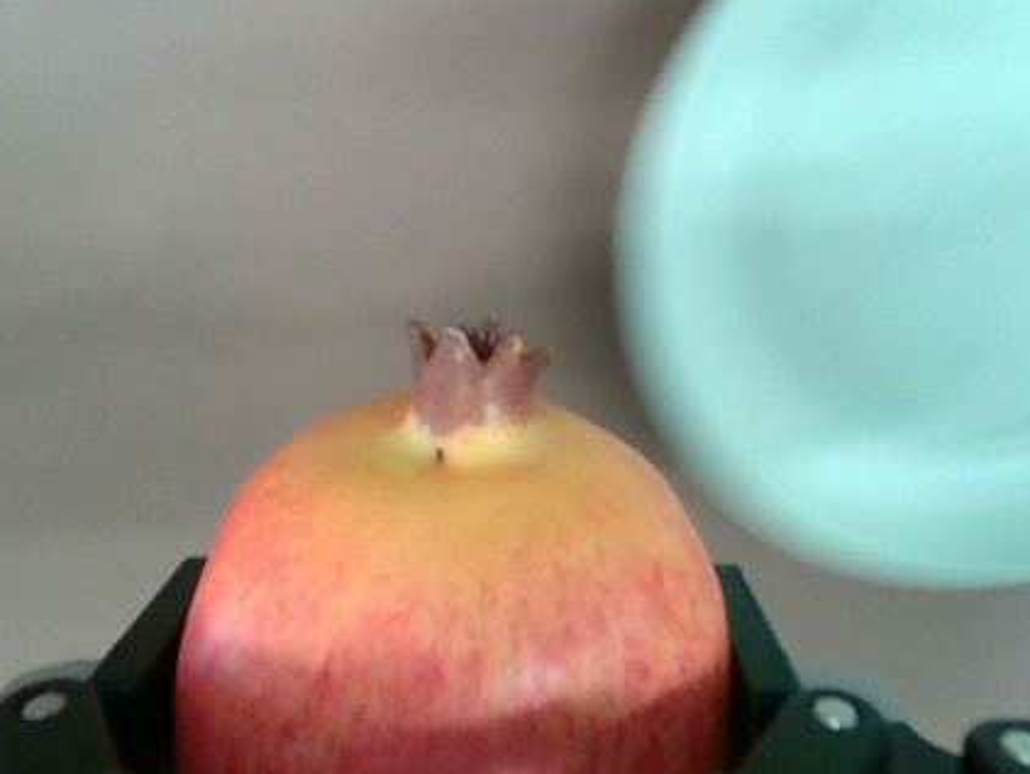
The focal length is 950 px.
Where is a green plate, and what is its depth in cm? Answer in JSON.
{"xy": [962, 262], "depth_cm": 27.1}
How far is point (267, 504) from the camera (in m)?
0.118
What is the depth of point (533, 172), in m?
0.265
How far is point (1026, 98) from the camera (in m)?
0.258
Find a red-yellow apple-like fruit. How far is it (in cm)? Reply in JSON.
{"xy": [460, 621], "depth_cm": 10.2}
